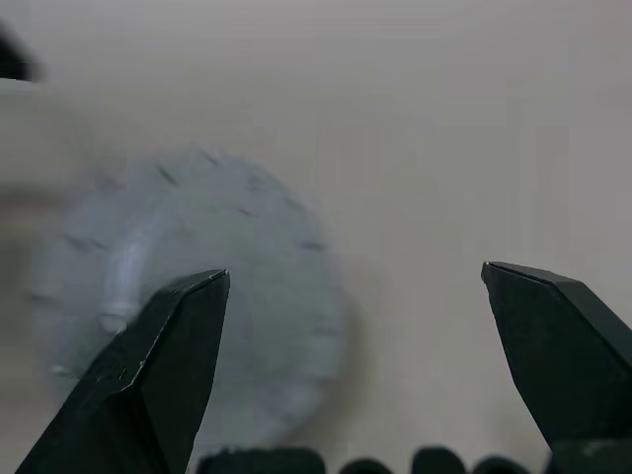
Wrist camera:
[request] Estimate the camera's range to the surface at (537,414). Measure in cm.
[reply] approx. 7.7 cm
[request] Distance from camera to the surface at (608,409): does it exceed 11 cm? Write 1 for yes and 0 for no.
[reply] 0
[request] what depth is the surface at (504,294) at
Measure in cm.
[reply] approx. 9.3 cm
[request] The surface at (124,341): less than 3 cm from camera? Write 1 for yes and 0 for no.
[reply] 0
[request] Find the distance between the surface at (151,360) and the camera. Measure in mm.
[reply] approx. 63 mm
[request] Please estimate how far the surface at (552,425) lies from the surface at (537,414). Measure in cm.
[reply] approx. 0.4 cm
